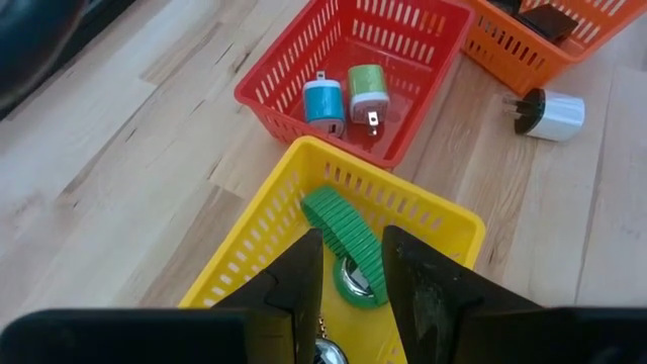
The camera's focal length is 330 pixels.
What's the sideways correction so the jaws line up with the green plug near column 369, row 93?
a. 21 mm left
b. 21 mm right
b.
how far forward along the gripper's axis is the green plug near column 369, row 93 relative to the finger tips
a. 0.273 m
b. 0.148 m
b.
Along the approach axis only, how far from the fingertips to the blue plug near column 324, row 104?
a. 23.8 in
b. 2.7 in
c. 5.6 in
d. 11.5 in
c.
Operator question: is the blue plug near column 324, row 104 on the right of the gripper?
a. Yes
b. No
b.
